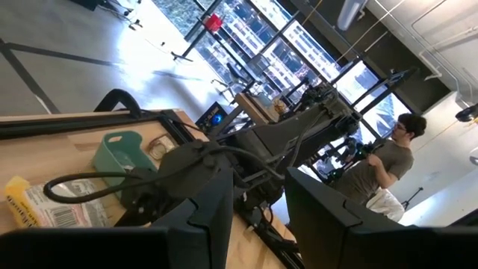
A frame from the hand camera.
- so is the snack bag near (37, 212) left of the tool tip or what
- yes
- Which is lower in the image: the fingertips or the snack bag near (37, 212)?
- The snack bag near (37, 212) is lower in the image.
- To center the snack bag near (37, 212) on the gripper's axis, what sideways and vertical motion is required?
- It's 25.5 centimeters to the left and 12.9 centimeters down.
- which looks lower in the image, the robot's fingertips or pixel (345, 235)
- In the image, pixel (345, 235) appears lower than the robot's fingertips.
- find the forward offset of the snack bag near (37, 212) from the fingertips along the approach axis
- Estimated 14.2 centimeters.
